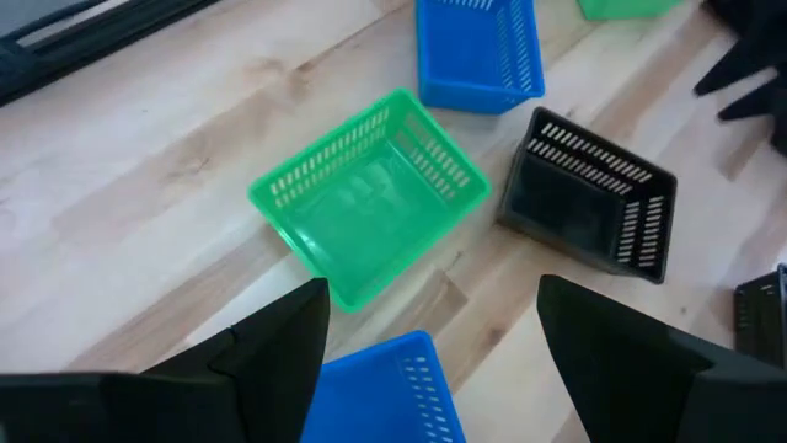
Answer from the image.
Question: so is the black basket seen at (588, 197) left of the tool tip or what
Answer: no

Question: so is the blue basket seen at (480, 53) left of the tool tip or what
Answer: no

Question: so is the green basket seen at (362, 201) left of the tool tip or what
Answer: yes

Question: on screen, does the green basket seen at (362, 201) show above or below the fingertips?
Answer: In the shot, the green basket seen at (362, 201) is above the fingertips.

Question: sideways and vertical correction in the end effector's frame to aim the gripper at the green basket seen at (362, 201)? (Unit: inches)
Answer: In the gripper's frame, pointing the fingers straight at the green basket seen at (362, 201) calls for a shift of 1.6 in to the left and 1.7 in down.

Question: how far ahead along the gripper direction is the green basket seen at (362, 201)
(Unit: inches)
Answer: The green basket seen at (362, 201) is 9.4 in ahead.

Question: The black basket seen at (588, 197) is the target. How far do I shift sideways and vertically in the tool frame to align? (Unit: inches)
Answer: The sideways and vertical offset from the gripper's axis to the black basket seen at (588, 197) is 7.4 in to the right and 2.3 in down.

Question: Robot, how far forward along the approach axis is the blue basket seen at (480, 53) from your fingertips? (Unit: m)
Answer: Estimated 0.370 m.

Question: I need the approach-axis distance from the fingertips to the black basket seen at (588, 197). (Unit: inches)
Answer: I'd say 11.9 in.

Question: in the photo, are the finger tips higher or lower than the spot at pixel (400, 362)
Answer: In the photo, the finger tips appear higher than the spot at pixel (400, 362).

